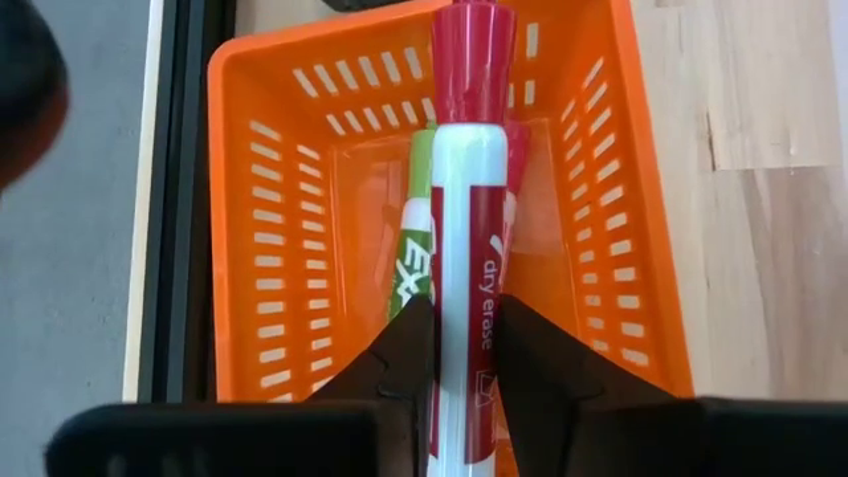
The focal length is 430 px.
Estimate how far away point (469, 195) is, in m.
0.086
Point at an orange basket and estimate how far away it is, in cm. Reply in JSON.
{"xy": [322, 85], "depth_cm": 13.5}
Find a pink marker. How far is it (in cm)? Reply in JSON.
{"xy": [475, 24], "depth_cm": 8.1}
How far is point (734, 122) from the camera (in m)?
0.146
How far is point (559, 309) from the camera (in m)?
0.150
